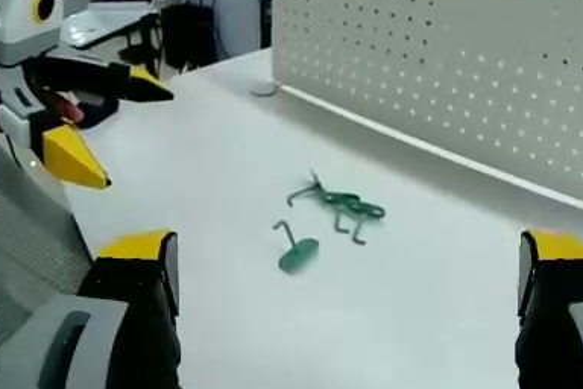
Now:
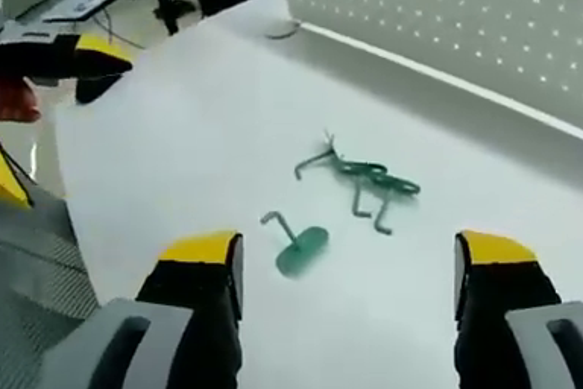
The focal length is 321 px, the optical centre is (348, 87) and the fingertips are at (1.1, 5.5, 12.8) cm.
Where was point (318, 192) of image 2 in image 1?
[306, 215]
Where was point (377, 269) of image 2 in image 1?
[356, 271]
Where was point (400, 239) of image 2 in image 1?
[372, 249]
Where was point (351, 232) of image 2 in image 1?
[334, 243]
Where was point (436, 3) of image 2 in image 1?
[398, 78]
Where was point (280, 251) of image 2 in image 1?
[283, 253]
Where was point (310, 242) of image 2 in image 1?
[305, 248]
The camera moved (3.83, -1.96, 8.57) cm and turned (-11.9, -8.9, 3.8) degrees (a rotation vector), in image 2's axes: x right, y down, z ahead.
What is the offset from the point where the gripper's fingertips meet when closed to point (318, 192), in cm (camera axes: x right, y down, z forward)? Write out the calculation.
In image 1: (306, 215)
Lens distortion: too large to triangulate
Depth by eye ≈ 25.5 cm
Right of the camera ≈ -2.6 cm
Down from the camera ≈ 8.7 cm
Offset = (right, down, depth) - fingertips = (-2.6, 8.7, 25.5) - (1.1, 5.5, 12.8) = (-3.7, 3.2, 12.7) cm
Is that point where the fingertips would close? no
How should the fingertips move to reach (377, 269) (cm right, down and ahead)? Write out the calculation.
In image 1: (356, 271)
Lens distortion: noticeable, but triangulation still works here
With the camera's turn undone = (356, 271) rotated by (11.9, 8.9, -3.8) degrees = (413, 191)
Disparity in y = 191 - 269 = -78 px
Pixels from centre = 191 - 87 = 104 px
Depth = (focal length · move down - pixels from centre · move ahead) / disparity = (321 · (-1.96) - 104 · 8.57) / (-78) = (-629.16 - 891.28) / (-78) = -1520.44 / (-78) = 19.5 cm
Right of the camera ≈ 1.9 cm
Down from the camera ≈ 12.6 cm
Offset = (right, down, depth) - fingertips = (1.9, 12.6, 19.5) - (1.1, 5.5, 12.8) = (0.8, 7.1, 6.7) cm
Is that point where the fingertips would close? no
